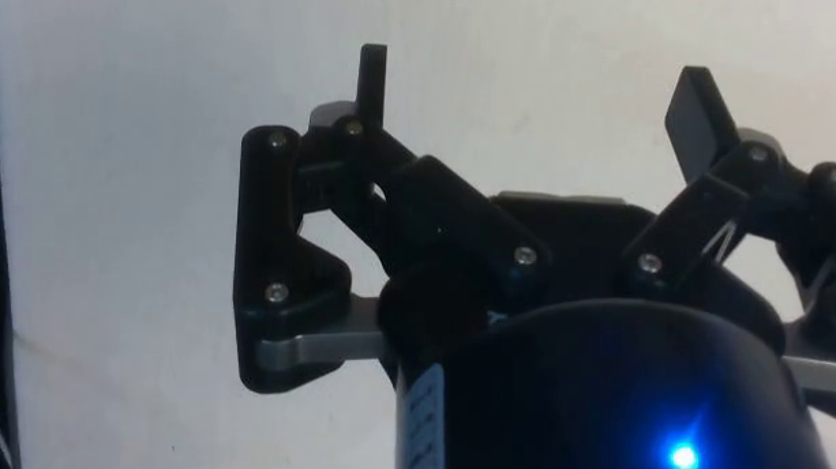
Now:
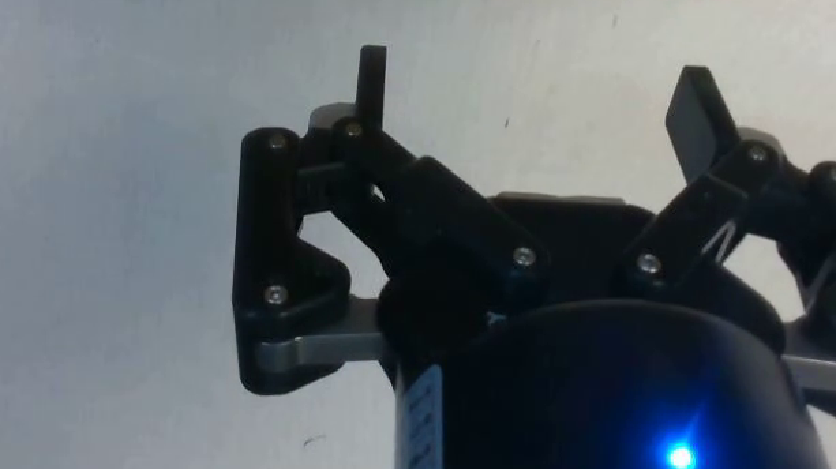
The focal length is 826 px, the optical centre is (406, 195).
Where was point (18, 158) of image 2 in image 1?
[82, 9]
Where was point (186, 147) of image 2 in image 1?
[240, 4]
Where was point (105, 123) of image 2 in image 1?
out of view
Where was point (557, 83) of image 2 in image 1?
out of view
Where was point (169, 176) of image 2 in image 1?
[223, 32]
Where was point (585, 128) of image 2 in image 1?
out of view
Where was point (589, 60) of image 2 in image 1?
out of view
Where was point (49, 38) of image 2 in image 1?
out of view
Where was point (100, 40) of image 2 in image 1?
out of view
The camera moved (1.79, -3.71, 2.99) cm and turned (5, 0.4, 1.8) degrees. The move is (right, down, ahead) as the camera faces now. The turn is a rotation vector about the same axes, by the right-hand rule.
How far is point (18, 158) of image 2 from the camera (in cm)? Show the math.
Match in image 1: (82, 9)
Lens distortion: small
Without the rotation = (82, 9) rotated by (-5, -0.4, -1.8) degrees = (76, 93)
Disparity in y = 93 - 158 = -65 px
Pixels from centre = 93 - 195 = -102 px
Depth = (focal length * move down - pixels from centre * move ahead) / disparity = (826 * (-3.71) - (-102) * 2.99) / (-65) = (-3064.46 - (-304.98)) / (-65) = -2759.48 / (-65) = 42.5 cm
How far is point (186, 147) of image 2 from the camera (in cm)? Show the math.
Match in image 1: (240, 4)
Lens distortion: small
Without the rotation = (240, 4) rotated by (-5, -0.4, -1.8) degrees = (232, 84)
Disparity in y = 84 - 147 = -63 px
Pixels from centre = 84 - 195 = -111 px
Depth = (focal length * move down - pixels from centre * move ahead) / disparity = (826 * (-3.71) - (-111) * 2.99) / (-63) = (-3064.46 - (-331.89)) / (-63) = -2732.57 / (-63) = 43.4 cm
